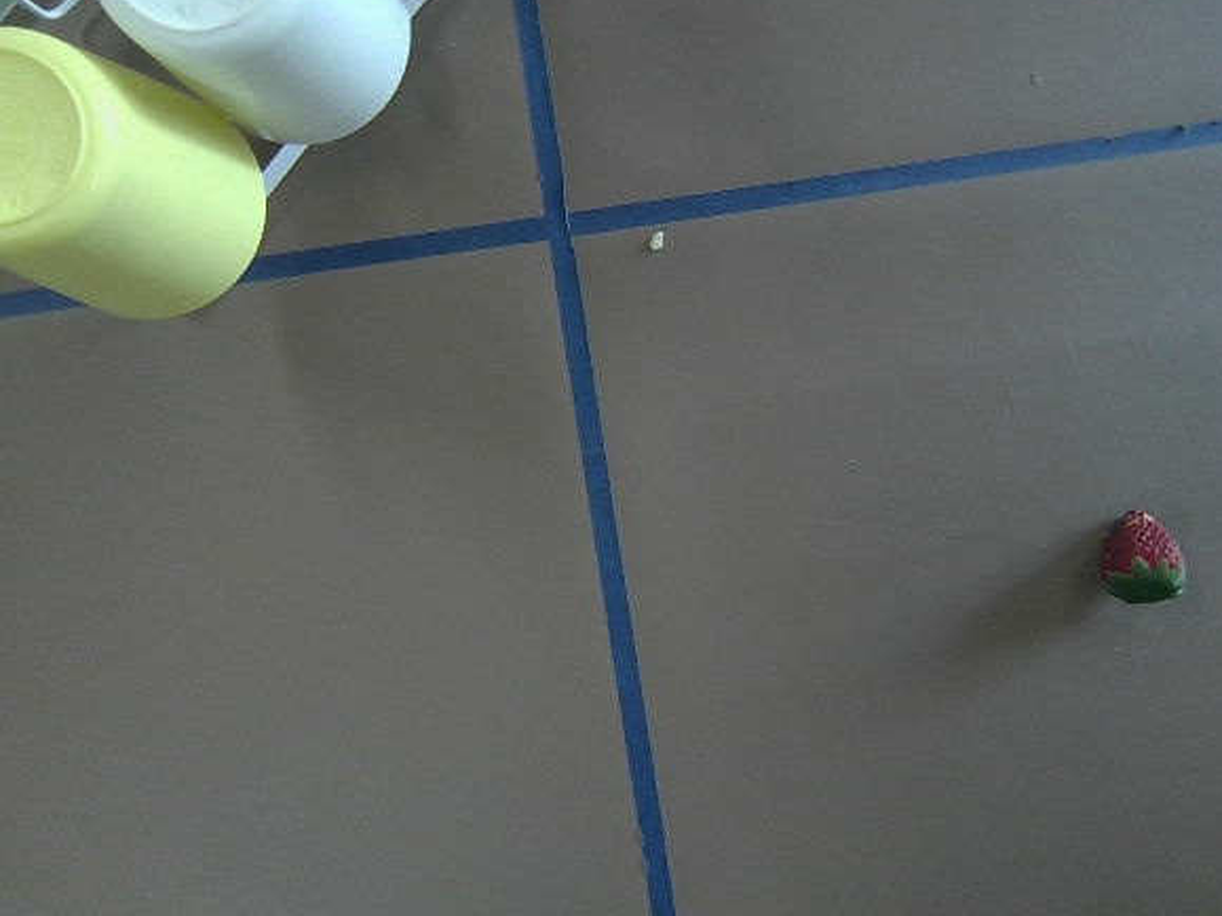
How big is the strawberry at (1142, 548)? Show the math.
True size ≈ 3.6 cm
Edges: (1142, 511), (1142, 602)
Apparent size = 602 − 511 = 91 px
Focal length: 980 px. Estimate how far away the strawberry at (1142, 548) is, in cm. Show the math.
Depth = focal length × true size / apparent size = 980 × 3.6 / 91 = 38.8 cm
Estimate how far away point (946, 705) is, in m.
0.404
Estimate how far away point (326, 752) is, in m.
0.393
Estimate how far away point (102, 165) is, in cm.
24.0
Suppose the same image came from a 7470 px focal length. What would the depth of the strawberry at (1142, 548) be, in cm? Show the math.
Depth = focal length × true size / apparent size = 7470 × 3.6 / 91 = 295.5 cm
